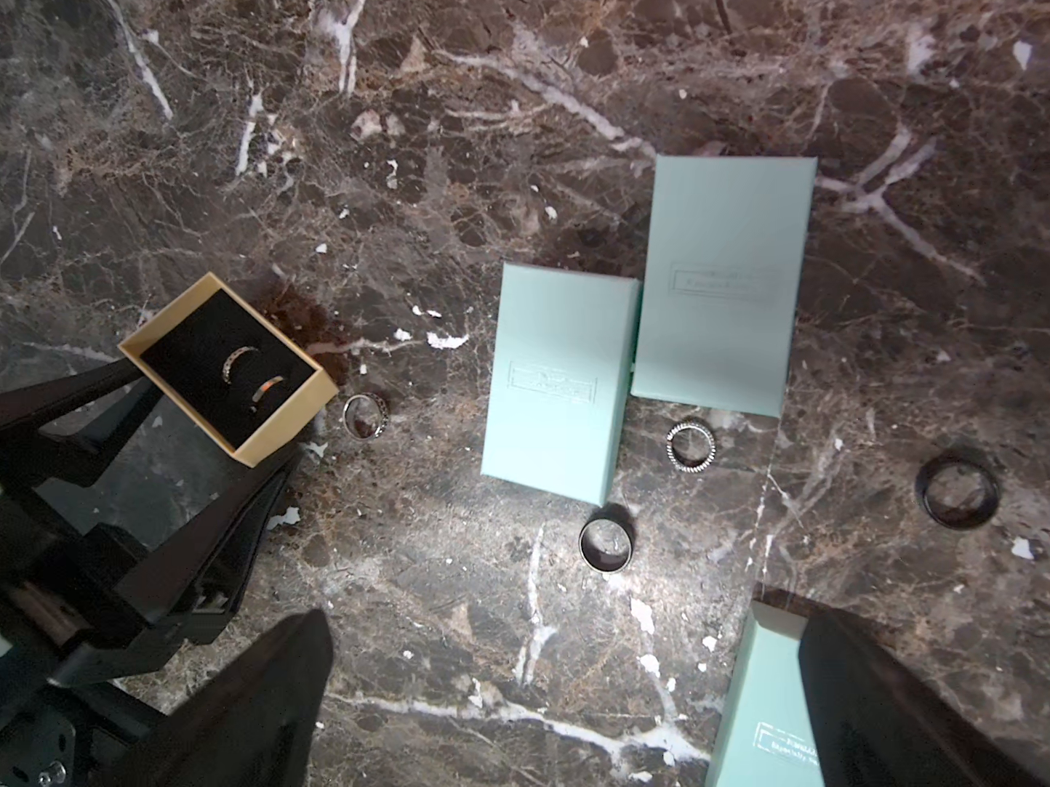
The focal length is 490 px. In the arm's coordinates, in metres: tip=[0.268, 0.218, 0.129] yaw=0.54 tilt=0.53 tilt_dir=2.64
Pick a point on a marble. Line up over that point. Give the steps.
Marble: pixel (336, 110)
Where the gripper would land: (640, 488)
Gap right in the image ≈ -0.145 m
Gap up in the image ≈ 0.163 m
Image right, in the arm's axes = (cos(yaw), sin(yaw)) = (cos(0.54), sin(0.54)) = (0.858, 0.514)
Image up, in the arm's axes = (-sin(yaw), cos(yaw)) = (-0.514, 0.858)
Move = gap right * image right + gap up * image up = -0.145 * (0.858, 0.514) + 0.163 * (-0.514, 0.858) = (-0.208, 0.065) m
Goal = tip + move = (0.268, 0.218) + (-0.208, 0.065) = (0.060, 0.283) m
Length of the move = sqrt((-0.208)^2 + 0.065^2) = 0.218 m
Lined up to begin with (within 0.02 m)? 0.218 >= 0.02, so no
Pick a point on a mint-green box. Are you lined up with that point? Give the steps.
Mint-green box: pixel (728, 222)
Where the gripper would land: (640, 488)
Gap right in the image ≈ 0.033 m
Gap up in the image ≈ 0.094 m
Image right, in the arm's axes = (cos(yaw), sin(yaw)) = (cos(0.54), sin(0.54)) = (0.858, 0.514)
Image up, in the arm's axes = (-sin(yaw), cos(yaw)) = (-0.514, 0.858)
Move = gap right * image right + gap up * image up = 0.033 * (0.858, 0.514) + 0.094 * (-0.514, 0.858) = (-0.020, 0.098) m
Goal = tip + move = (0.268, 0.218) + (-0.020, 0.098) = (0.248, 0.316) m
Length of the move = sqrt((-0.020)^2 + 0.098^2) = 0.100 m
Lined up (within 0.02 m)? 0.100 >= 0.02, so no
